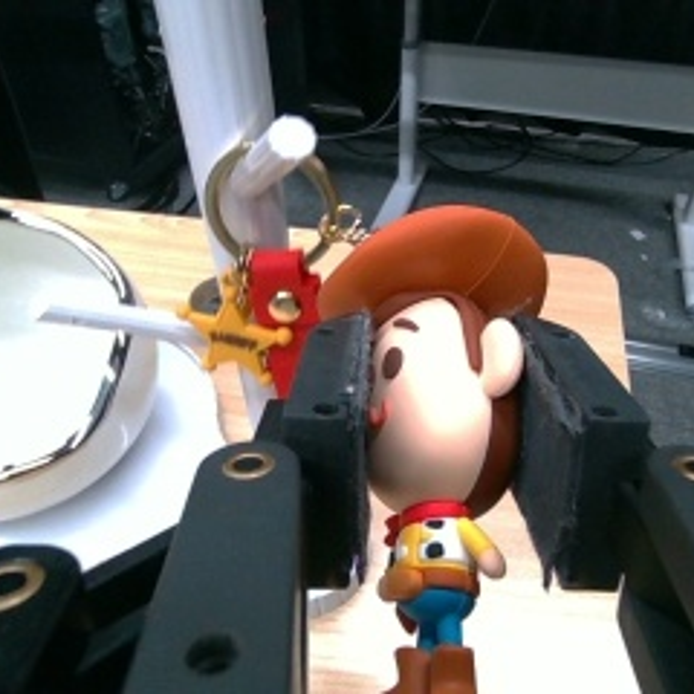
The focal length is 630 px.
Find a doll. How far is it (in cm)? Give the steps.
Position in the image: (443, 273)
Opposite edges: (388, 600), (444, 208)
Span in the image = √((444 - 388)² + (600 - 208)²) = 396 px
Real span ≈ 5.8 cm
Depth = focal length × real span / span in the image = 630 × 5.8 / 396 = 9.2 cm
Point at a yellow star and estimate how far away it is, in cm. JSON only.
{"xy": [241, 339], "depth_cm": 16.0}
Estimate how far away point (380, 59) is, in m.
1.840
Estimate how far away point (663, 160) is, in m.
1.832
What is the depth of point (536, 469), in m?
0.089
